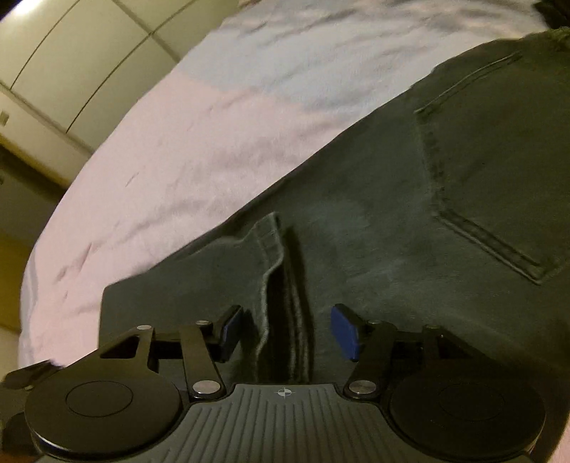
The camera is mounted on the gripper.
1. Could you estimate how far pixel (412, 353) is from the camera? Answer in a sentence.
In camera coordinates, pixel (412, 353) has a depth of 0.08 m.
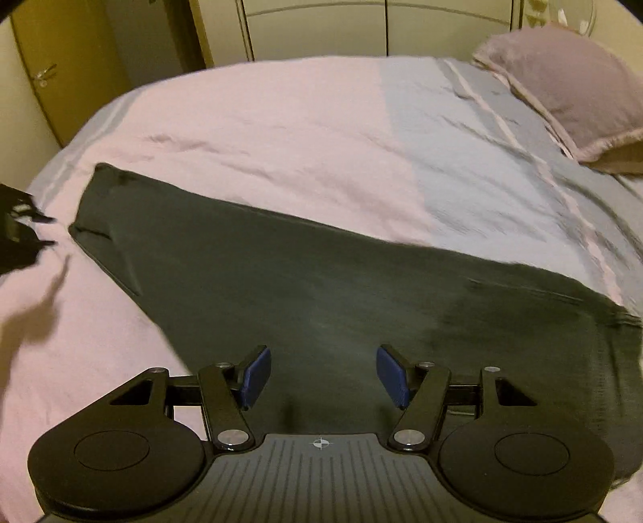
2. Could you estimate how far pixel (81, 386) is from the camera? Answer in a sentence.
In camera coordinates, pixel (81, 386) has a depth of 0.25 m.
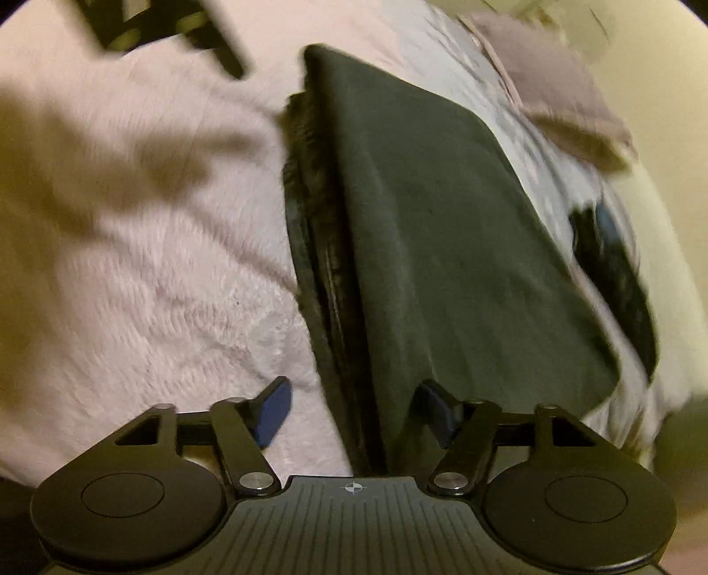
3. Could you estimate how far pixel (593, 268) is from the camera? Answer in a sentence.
In camera coordinates, pixel (593, 268) has a depth of 0.41 m.
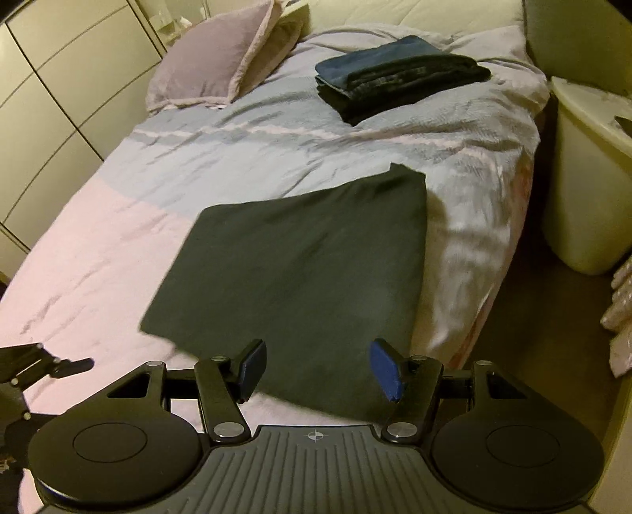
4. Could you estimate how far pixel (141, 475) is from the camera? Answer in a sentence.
In camera coordinates, pixel (141, 475) has a depth of 0.04 m.
